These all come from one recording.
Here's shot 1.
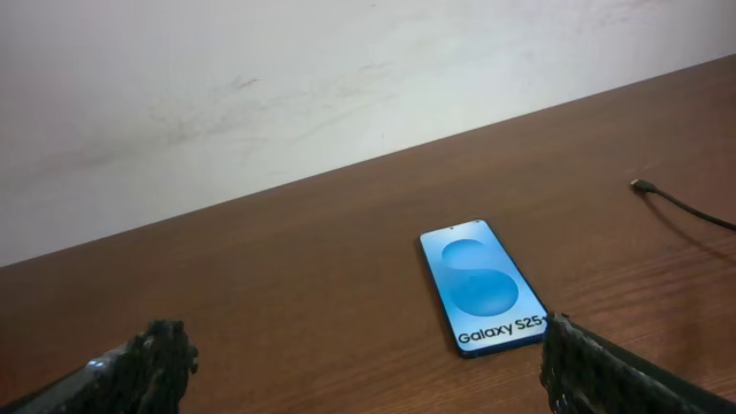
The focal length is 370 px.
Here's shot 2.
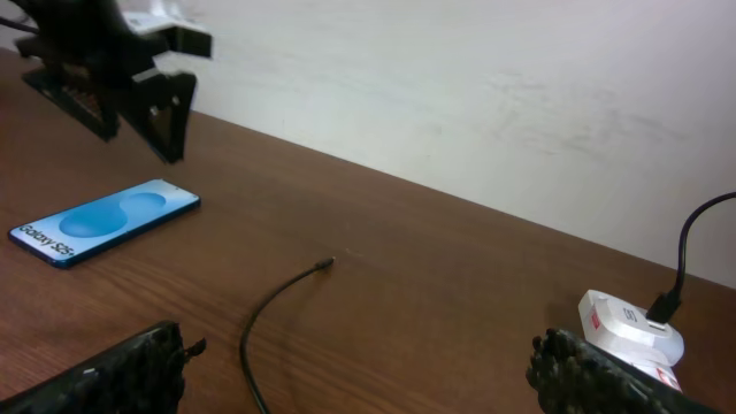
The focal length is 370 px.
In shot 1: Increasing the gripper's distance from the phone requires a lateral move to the left.
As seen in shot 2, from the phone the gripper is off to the right.
